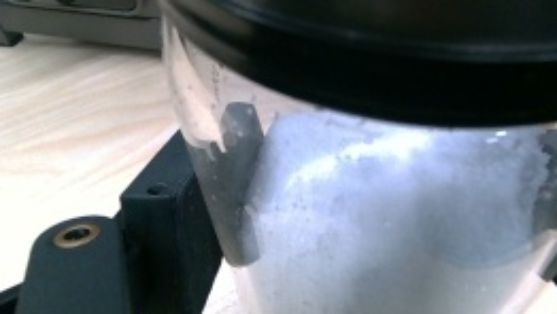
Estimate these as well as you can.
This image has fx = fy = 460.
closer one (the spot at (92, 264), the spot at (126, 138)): The spot at (92, 264)
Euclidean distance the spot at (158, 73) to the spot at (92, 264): 19 centimetres
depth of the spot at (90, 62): 26 centimetres
